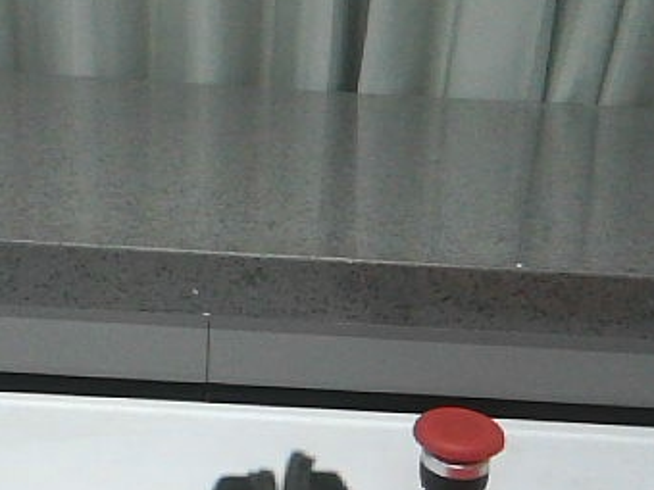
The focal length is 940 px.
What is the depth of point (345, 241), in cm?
57.4
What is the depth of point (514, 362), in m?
0.57
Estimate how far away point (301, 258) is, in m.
0.54
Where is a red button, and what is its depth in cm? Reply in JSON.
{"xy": [456, 435], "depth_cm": 39.9}
